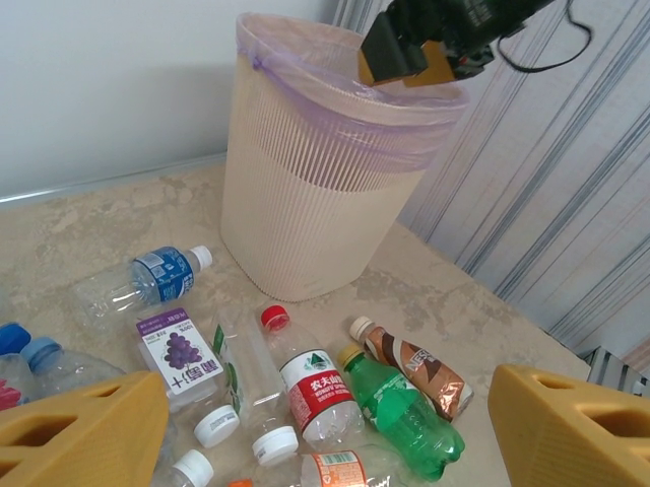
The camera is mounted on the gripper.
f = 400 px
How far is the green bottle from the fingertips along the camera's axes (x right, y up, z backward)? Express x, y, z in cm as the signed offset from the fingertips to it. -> [7.4, -13.8, -32.3]
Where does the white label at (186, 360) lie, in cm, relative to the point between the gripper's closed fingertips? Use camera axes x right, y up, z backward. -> [-13.5, -8.5, -30.0]
